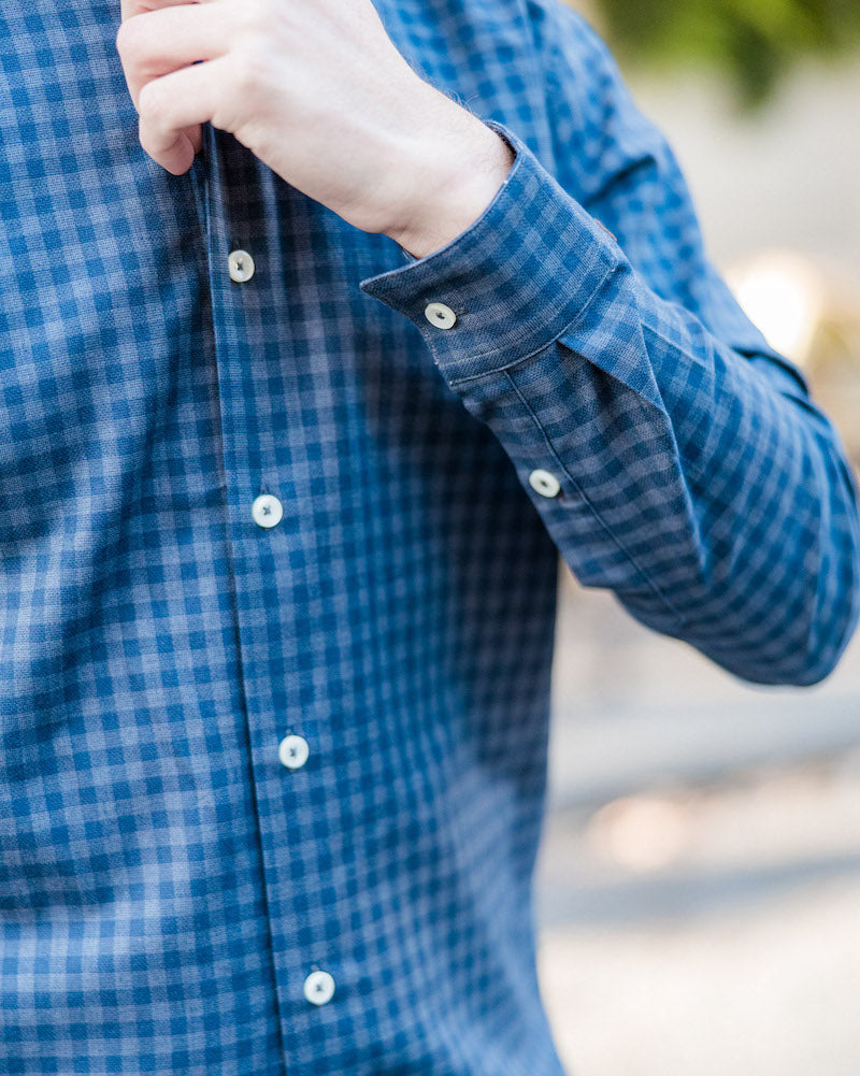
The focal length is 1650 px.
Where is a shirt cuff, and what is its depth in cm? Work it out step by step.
Position in the image: (505, 274)
Opposite edges: (427, 341), (583, 207)
Apparent size = sqrt((583 - 427)**2 + (341 - 207)**2) = 206 px
Real size ~ 7.3 cm
Depth = focal length * real size / apparent size = 1650 * 7.3 / 206 = 58.5 cm
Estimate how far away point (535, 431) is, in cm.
61.9
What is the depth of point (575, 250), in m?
0.593
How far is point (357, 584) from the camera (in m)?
0.676
